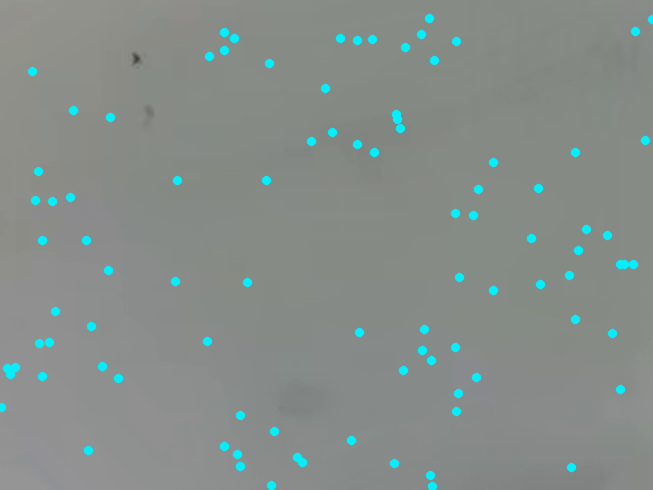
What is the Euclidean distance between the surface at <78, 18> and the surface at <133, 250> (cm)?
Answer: 8.9 centimetres
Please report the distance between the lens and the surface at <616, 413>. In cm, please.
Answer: 43.2 centimetres
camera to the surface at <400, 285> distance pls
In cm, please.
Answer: 45.6 centimetres
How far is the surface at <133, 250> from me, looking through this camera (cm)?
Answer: 47.7 centimetres
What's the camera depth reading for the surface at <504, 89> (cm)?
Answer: 46.4 centimetres
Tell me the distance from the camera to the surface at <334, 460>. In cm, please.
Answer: 44.8 centimetres
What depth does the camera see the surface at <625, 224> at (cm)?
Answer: 44.5 centimetres
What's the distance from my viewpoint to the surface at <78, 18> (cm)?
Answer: 50.0 centimetres
